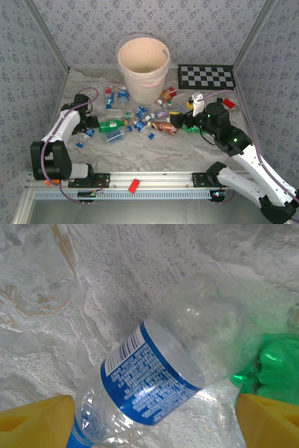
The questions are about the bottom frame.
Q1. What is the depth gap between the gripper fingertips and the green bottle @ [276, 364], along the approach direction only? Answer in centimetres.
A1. 2.0 cm forward.

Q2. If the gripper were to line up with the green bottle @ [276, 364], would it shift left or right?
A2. From what I can see, right.

